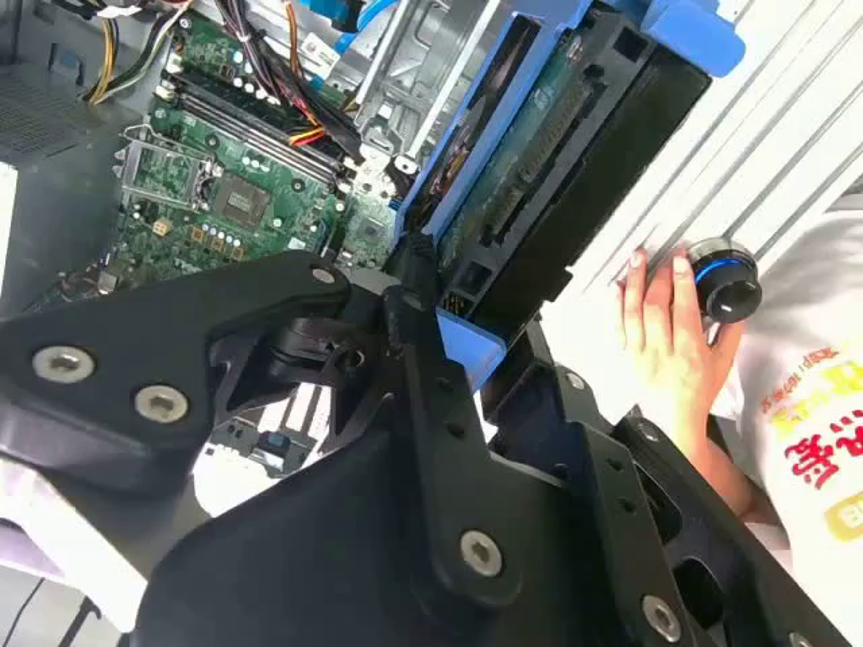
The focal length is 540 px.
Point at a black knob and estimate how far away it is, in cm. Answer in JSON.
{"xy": [724, 281], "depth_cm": 45.1}
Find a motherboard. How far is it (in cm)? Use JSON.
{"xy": [229, 175], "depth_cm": 44.3}
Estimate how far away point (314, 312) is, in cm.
10.4
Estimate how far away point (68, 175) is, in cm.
36.1
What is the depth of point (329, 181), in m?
0.438
